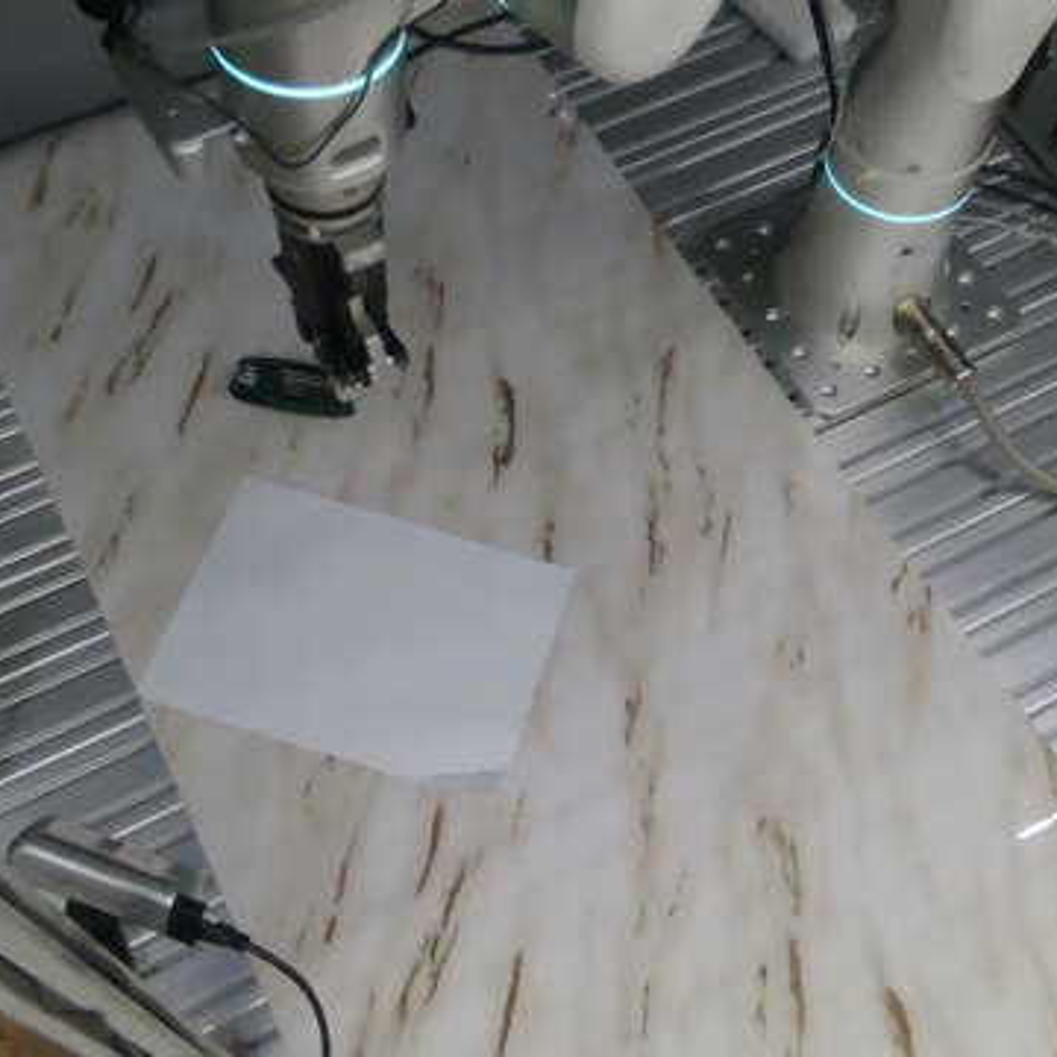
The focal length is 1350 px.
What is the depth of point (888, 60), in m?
0.980
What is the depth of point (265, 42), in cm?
65.1
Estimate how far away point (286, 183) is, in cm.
73.7
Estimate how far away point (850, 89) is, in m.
1.036
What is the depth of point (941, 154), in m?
1.021
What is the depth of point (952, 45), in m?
0.920
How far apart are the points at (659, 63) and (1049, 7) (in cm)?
40.2
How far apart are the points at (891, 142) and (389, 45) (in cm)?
47.9
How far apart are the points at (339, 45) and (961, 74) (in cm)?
49.1
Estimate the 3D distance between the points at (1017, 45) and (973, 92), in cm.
4.3
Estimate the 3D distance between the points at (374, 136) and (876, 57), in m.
0.448
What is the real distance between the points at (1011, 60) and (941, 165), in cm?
10.0
